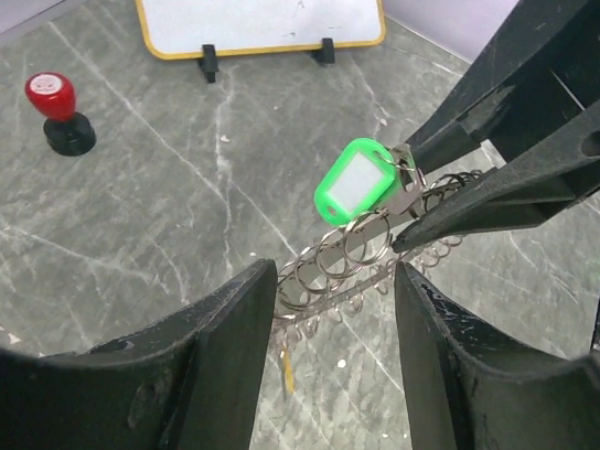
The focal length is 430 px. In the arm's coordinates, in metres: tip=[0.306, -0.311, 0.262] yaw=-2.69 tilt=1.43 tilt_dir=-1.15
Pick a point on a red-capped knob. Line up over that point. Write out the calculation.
Red-capped knob: pixel (50, 90)
Where the gripper would land: (287, 398)
Error right in the image: about -0.228 m
Error up in the image: about 0.217 m
Image right, in the arm's axes = (cos(yaw), sin(yaw)) = (cos(-2.69), sin(-2.69)) = (-0.900, -0.436)
Image up, in the arm's axes = (-sin(yaw), cos(yaw)) = (0.436, -0.900)
Move = error right * image right + error up * image up = -0.228 * (-0.900, -0.436) + 0.217 * (0.436, -0.900) = (0.300, -0.096) m
Goal = tip + move = (0.306, -0.311) + (0.300, -0.096) = (0.606, -0.407) m
Length of the move = sqrt(0.300^2 + (-0.096)^2) = 0.315 m
Lined up before the move (within 0.02 m)? 0.315 >= 0.02, so no
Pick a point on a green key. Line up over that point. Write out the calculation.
Green key: pixel (364, 175)
Where the gripper would land: (287, 398)
Error right in the image: about 0.001 m
Error up in the image: about 0.036 m
Image right, in the arm's axes = (cos(yaw), sin(yaw)) = (cos(-2.69), sin(-2.69)) = (-0.900, -0.436)
Image up, in the arm's axes = (-sin(yaw), cos(yaw)) = (0.436, -0.900)
Move = error right * image right + error up * image up = 0.001 * (-0.900, -0.436) + 0.036 * (0.436, -0.900) = (0.015, -0.033) m
Goal = tip + move = (0.306, -0.311) + (0.015, -0.033) = (0.321, -0.344) m
Length of the move = sqrt(0.015^2 + (-0.033)^2) = 0.036 m
Lined up before the move (within 0.02 m)? 0.036 >= 0.02, so no
